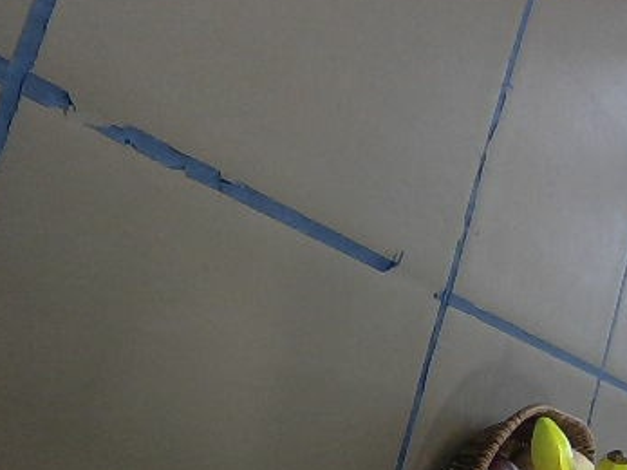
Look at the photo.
Which is closer to where the photo was taken from, point (421,315) or point (506,364)? Tell me briefly.
It's point (421,315).
Which is closer to where the photo was taken from, point (53,432) or point (420,282)? Tell me briefly.
It's point (53,432).
Which is closer to where the photo was taken from, point (488,49) or point (163,293)? Tell me briefly.
It's point (163,293).
How much distance separates the camera from point (93,400)? No need to be exact. Tell me briefly.
I'd say 14 in.
Estimate the true distance between point (421,315) and point (506,364). No need to be exact. Tell me briefly.
~6 in
How far is point (488,49) away from point (93,400)? No need to be exact. Tell me briefly.
approx 15 in
